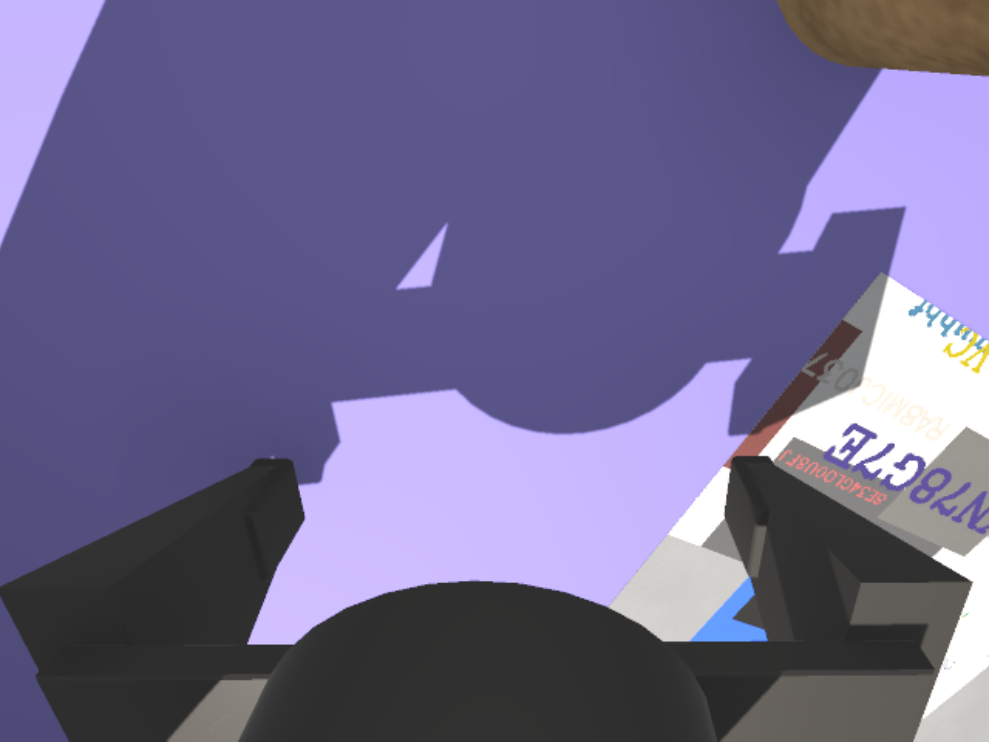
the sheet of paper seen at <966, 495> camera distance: 186mm.
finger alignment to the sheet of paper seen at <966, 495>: Right: 137mm / down: 27mm.
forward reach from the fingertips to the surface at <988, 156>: 22mm.
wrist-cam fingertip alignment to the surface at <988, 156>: Right: 107mm / up: 73mm.
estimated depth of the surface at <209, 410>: 142mm.
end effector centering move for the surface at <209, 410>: Left: 71mm / up: 19mm.
